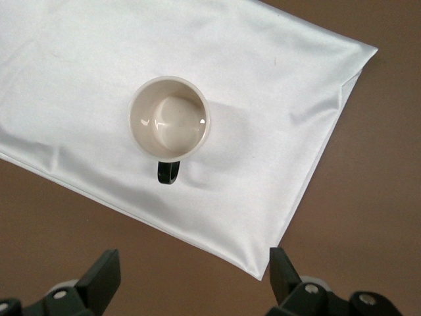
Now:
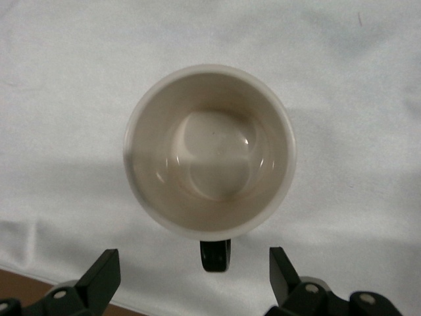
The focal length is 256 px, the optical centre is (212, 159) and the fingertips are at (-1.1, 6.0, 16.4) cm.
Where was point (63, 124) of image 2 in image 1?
[86, 88]
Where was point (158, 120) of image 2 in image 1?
[147, 98]
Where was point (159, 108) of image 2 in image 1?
[149, 92]
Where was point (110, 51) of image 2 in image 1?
[124, 47]
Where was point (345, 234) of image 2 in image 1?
[244, 184]
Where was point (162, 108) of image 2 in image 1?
[151, 92]
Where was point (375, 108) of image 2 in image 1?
[274, 114]
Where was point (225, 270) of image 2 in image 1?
[170, 183]
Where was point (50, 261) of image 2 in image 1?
[67, 171]
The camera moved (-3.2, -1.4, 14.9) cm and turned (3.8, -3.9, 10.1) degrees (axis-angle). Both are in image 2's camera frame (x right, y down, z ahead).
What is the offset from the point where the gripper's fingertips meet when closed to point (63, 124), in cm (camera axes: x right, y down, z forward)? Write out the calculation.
Match in image 1: (86, 88)
Lens distortion: small
With the camera's turn undone = (86, 88) rotated by (-3.8, 3.9, -10.1) degrees = (100, 128)
Shift in x = 100 - 63 = 37 px
Pixels from centre = 100 - 212 = -112 px
Depth = (focal length · move right - pixels from centre · move ahead) / shift = (256 · (-3.2) - (-112) · 14.9) / 37 = (-819.2 - (-1668.8)) / 37 = 849.6 / 37 = 23.0 cm
Right of the camera = (x - centre x) · depth / focal length = (63 - 212) · 23.0 / 256 = -13.4 cm
Down from the camera = (y - centre y) · depth / focal length = (124 - 159) · 23.0 / 256 = -3.1 cm
Offset = (right, down, depth) - fingertips = (-13.4, -3.1, 23.0) - (-1.1, 6.0, 16.4) = (-12.3, -9.1, 6.6) cm
Between the fingers? no
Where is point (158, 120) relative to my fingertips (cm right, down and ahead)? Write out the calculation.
Match in image 1: (147, 98)
Lens distortion: small
With the camera's turn undone = (147, 98) rotated by (-3.8, 3.9, -10.1) degrees = (158, 127)
Shift in y = 127 - 120 = 7 px, too small to triangulate
Estimated depth ≈ 17.4 cm
Right of the camera = (x - centre x) · depth / focal length = (158 - 212) · 17.4 / 256 = -3.7 cm
Down from the camera = (y - centre y) · depth / focal length = (120 - 159) · 17.4 / 256 = -2.7 cm
Offset = (right, down, depth) - fingertips = (-3.7, -2.7, 17.4) - (-1.1, 6.0, 16.4) = (-2.6, -8.7, 1.0) cm
Between the fingers? no
